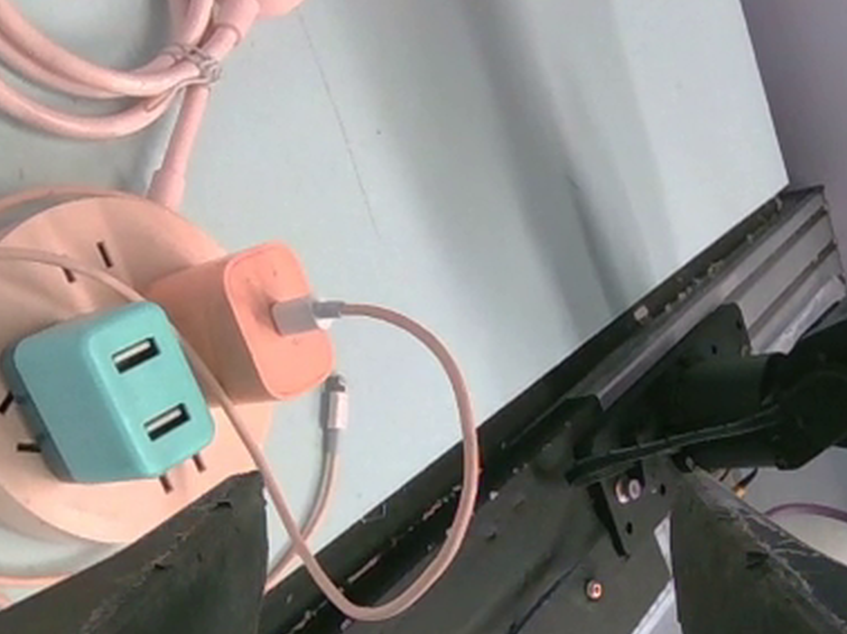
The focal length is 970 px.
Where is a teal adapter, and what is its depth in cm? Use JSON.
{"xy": [104, 386], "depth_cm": 22.6}
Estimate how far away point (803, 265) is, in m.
0.734
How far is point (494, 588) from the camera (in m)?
0.431
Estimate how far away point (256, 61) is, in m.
0.360
